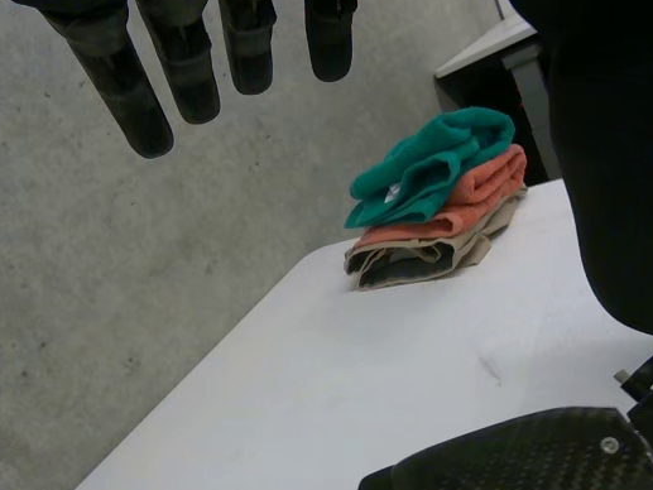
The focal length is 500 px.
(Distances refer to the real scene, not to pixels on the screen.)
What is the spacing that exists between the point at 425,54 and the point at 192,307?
130.2 cm

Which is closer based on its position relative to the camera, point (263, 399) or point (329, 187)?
point (263, 399)

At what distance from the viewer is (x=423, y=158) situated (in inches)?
24.56

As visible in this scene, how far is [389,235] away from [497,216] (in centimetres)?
14.8

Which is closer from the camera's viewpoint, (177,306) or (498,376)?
(498,376)

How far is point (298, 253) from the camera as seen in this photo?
1028mm

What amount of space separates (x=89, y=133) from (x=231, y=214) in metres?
0.269

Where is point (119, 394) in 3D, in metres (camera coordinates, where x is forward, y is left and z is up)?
(0.691, 0.288, -0.209)

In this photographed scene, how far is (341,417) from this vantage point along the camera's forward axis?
0.472 m

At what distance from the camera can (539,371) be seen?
39.6 centimetres

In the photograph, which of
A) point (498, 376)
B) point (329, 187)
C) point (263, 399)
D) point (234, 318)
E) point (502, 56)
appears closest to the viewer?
point (498, 376)

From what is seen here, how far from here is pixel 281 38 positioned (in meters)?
1.128

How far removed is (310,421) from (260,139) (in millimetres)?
661

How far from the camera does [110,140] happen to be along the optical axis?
0.764 metres

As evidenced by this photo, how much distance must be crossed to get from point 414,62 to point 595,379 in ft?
4.786

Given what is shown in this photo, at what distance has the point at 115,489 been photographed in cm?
56.6

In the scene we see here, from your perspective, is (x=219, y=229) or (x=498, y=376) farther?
(x=219, y=229)

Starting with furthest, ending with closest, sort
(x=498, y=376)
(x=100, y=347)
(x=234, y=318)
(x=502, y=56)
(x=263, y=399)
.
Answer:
(x=502, y=56) > (x=234, y=318) > (x=100, y=347) > (x=263, y=399) > (x=498, y=376)

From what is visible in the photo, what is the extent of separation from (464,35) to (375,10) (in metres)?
0.720

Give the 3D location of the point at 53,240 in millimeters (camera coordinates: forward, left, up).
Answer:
(671, 363, 5)

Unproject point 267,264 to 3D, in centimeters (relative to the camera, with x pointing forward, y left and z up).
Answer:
(95.4, 11.3, -3.8)

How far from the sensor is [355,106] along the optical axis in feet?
4.274

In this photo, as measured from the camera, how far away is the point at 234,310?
874 mm
